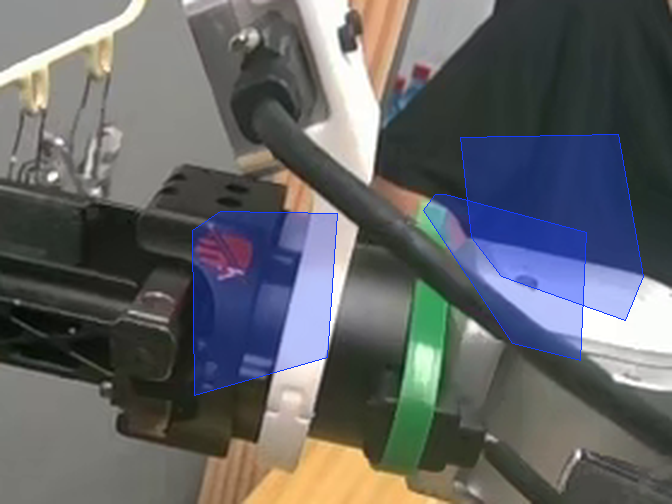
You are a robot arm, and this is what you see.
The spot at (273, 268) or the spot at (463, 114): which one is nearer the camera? The spot at (273, 268) is in front.
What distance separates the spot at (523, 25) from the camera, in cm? 96.8 cm or so.
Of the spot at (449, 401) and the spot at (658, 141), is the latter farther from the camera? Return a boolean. true
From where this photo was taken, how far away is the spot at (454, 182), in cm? Depth: 96.7 cm.
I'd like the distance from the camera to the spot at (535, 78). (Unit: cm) The camera is 96.0 cm from the spot at (535, 78).
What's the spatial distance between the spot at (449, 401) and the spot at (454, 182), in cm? Approximately 76.8 cm.
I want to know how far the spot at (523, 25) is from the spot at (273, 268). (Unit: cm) My estimate is 80.9 cm.
